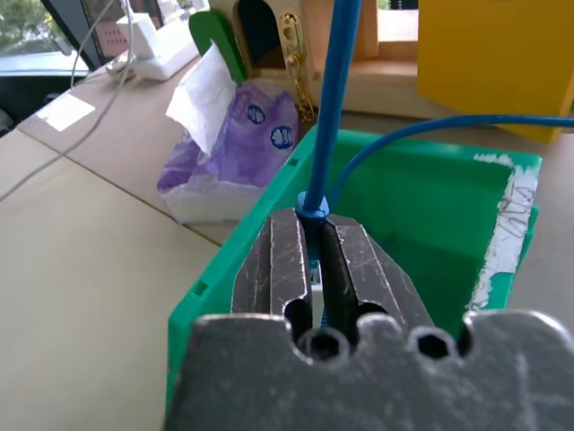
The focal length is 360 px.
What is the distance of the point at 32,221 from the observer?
1.287 ft

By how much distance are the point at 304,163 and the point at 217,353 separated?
0.553 ft

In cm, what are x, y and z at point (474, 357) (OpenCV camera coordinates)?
(2.6, 1.9, 4.7)

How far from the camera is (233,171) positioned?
0.266m

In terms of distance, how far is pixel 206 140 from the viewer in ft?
0.867

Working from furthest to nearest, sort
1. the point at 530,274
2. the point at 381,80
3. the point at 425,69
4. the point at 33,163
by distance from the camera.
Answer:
the point at 33,163
the point at 381,80
the point at 425,69
the point at 530,274

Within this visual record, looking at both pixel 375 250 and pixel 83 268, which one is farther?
pixel 83 268

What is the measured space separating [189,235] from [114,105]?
1.155 feet

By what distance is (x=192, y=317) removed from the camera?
156 millimetres

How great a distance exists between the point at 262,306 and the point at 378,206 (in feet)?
0.555

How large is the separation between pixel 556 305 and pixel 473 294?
0.321 feet

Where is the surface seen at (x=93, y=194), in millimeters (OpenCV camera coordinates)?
(-212, -24, 396)

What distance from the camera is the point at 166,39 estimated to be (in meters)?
0.513

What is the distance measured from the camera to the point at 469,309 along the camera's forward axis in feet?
0.420

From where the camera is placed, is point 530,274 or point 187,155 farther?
point 187,155

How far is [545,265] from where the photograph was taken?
205mm

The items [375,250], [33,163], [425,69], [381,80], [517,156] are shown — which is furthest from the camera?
[33,163]

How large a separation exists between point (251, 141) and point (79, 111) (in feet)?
1.426

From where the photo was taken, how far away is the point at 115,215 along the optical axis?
358mm

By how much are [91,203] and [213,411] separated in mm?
402

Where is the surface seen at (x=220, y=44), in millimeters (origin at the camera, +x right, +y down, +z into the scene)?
(-60, -167, 341)

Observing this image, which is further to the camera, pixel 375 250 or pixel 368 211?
pixel 368 211

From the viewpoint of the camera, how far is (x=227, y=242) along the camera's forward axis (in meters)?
0.181
